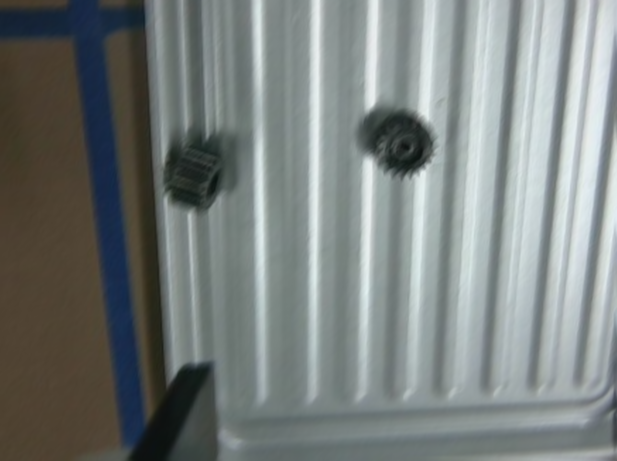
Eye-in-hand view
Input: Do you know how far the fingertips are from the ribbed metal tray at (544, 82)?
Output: My estimate: 12.7 cm.
